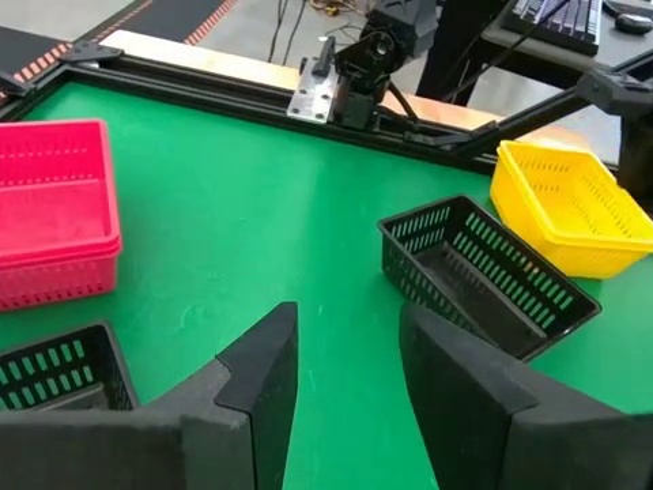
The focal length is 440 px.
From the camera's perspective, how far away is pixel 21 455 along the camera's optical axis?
0.03 meters

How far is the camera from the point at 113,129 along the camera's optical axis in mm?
491

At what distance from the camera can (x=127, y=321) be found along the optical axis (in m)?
0.33

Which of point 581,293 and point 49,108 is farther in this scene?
point 49,108

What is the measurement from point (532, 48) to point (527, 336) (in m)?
0.59

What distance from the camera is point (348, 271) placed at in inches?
15.90

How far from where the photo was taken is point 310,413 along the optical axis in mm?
305

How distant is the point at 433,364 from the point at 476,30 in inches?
33.23

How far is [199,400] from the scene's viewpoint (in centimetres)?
6.0

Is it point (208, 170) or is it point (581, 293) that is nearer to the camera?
point (581, 293)

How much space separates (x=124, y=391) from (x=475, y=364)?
0.23 m

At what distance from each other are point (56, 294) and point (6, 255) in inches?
2.41

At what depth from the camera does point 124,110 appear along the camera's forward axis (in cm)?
52.0

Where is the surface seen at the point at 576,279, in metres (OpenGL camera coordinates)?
(0.250, -0.035, -0.449)

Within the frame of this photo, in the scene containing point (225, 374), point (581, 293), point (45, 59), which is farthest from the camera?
point (45, 59)

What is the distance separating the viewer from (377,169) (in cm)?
52.8

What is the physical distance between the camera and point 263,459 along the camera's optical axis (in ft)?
0.22

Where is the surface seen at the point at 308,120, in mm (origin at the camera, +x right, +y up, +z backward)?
(-23, 154, -546)

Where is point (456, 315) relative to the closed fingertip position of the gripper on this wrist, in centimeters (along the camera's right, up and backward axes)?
(9.1, -3.2, -22.1)

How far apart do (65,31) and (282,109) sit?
8.688 ft

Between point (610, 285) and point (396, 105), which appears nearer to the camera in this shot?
point (610, 285)

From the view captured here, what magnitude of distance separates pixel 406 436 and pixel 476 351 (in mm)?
258

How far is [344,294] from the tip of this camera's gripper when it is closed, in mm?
276

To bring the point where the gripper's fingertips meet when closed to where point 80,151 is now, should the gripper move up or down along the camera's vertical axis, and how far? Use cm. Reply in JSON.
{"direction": "up", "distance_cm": 10.4}

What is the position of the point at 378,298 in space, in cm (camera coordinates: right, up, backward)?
(4.5, -4.7, -38.8)

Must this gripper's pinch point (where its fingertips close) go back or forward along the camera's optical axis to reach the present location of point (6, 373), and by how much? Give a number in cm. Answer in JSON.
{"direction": "forward", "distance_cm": 13.5}

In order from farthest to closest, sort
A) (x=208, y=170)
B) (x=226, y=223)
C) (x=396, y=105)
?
(x=396, y=105) > (x=208, y=170) > (x=226, y=223)
